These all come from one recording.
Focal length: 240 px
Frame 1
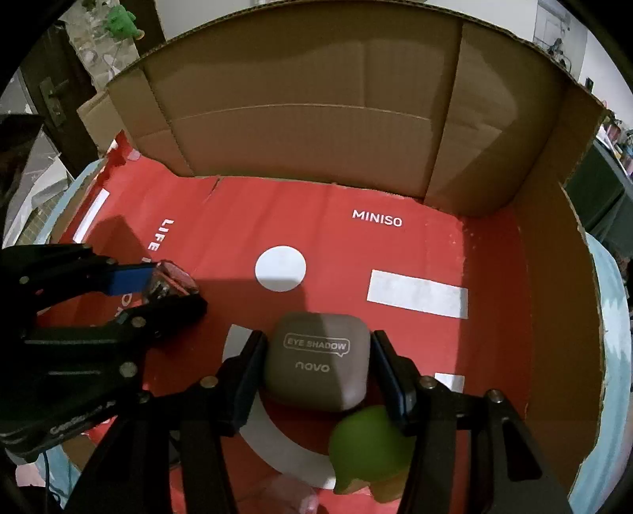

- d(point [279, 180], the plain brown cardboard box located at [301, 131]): 0.052 m
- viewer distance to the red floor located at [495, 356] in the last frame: 0.104 m
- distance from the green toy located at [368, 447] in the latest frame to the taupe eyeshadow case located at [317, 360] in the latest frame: 0.043 m
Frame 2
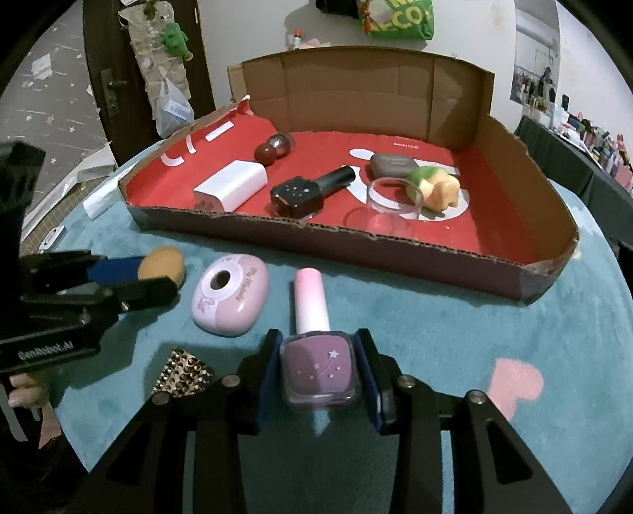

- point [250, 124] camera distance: 0.309 m
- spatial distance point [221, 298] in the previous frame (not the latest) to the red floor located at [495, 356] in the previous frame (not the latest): 0.167 m
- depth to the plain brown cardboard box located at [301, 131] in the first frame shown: 0.141 m
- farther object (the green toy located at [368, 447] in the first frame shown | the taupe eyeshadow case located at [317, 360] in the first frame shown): the taupe eyeshadow case
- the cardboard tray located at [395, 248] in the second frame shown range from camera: 0.120 m
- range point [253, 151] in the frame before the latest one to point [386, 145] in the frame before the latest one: 0.100 m
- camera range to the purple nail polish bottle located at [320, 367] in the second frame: 0.101 m
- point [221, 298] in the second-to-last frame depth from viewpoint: 0.142 m
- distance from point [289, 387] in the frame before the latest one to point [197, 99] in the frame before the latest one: 0.194 m
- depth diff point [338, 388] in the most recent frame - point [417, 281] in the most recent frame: -0.052 m
